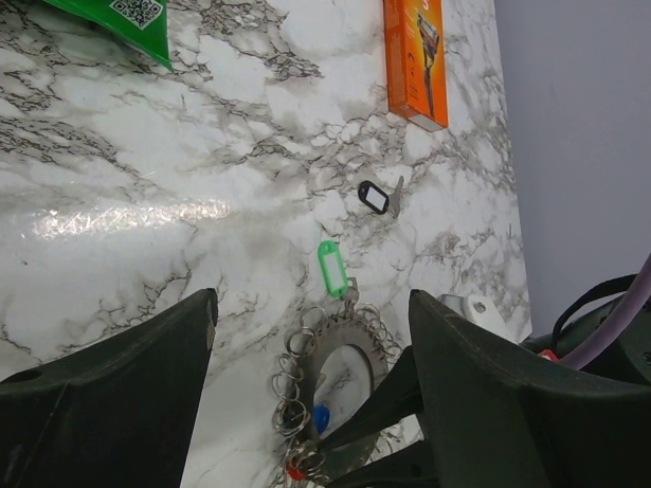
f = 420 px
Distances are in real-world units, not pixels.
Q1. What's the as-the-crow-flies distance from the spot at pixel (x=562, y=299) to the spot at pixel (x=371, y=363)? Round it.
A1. approximately 59 cm

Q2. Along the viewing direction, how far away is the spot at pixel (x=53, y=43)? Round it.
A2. approximately 21 cm

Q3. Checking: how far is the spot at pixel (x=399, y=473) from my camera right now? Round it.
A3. approximately 25 cm

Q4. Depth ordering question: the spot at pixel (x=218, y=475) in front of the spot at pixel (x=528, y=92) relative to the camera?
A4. yes

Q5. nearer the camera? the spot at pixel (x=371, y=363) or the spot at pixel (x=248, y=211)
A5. the spot at pixel (x=248, y=211)

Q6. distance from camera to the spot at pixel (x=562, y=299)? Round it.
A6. approximately 80 cm

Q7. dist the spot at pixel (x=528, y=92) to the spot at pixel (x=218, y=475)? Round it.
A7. approximately 84 cm

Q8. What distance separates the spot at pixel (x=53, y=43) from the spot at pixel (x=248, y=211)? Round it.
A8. approximately 14 cm

